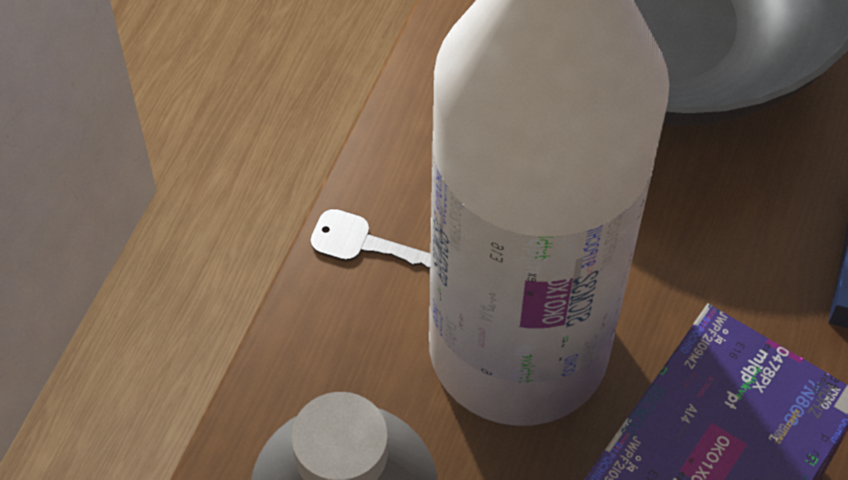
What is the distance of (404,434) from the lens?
55.6cm

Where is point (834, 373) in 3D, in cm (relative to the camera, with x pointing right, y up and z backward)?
(17.1, -5.6, -68.9)

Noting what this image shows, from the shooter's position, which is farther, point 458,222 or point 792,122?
point 792,122

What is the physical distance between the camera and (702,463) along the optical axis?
1.937 ft

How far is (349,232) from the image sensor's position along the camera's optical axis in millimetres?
719

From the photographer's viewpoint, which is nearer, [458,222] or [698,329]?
[458,222]

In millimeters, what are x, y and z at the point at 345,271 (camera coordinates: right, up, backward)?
(-34, -14, -712)

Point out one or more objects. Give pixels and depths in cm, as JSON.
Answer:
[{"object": "key", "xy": [357, 240], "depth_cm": 71.7}]

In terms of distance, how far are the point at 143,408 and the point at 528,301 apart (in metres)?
0.923

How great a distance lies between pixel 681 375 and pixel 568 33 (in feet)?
0.566

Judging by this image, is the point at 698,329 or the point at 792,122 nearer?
the point at 698,329

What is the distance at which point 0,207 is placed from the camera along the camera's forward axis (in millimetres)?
1262

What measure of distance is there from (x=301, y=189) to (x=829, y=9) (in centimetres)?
87.7

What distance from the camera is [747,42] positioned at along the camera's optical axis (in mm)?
771

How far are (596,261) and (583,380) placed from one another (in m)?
0.100

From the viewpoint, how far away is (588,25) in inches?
19.14

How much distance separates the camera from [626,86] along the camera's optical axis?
0.506 m

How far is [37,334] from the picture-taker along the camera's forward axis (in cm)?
141.2
